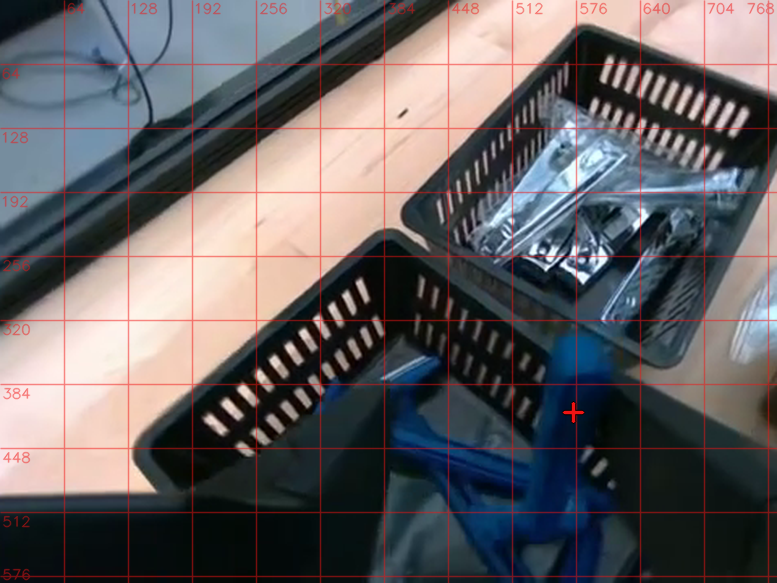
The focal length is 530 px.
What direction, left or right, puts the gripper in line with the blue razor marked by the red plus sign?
Right
